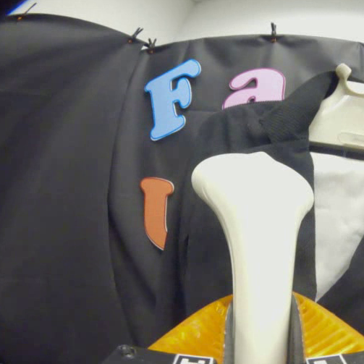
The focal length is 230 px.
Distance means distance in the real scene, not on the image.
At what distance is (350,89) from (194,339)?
30.3cm

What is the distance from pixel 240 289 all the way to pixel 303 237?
0.116 m

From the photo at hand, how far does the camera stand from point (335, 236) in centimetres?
17.7

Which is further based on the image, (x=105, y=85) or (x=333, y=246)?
(x=105, y=85)

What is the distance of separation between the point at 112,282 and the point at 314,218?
0.943 meters

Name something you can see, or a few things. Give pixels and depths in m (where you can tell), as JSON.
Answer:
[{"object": "white wall", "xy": [303, 11]}, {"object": "cream-white plastic garment steamer", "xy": [258, 257], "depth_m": 0.112}, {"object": "cream plastic hanger", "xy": [357, 119]}, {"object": "pale white panel", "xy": [347, 213], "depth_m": 0.176}]

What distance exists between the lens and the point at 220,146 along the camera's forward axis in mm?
259

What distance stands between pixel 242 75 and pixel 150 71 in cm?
41.2

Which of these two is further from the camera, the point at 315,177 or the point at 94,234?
the point at 94,234

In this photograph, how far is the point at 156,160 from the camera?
0.851 m

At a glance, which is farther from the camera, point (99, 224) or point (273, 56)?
point (99, 224)

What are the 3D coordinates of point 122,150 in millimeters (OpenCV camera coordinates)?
(-239, -138, 886)

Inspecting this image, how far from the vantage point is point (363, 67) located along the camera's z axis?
512 mm

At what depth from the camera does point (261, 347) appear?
7.8 centimetres

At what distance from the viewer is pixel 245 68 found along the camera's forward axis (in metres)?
0.730

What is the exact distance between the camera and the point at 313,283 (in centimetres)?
17.4

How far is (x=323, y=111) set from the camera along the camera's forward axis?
0.714 feet

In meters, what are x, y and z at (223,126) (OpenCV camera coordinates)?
(0.045, -0.076, 0.269)
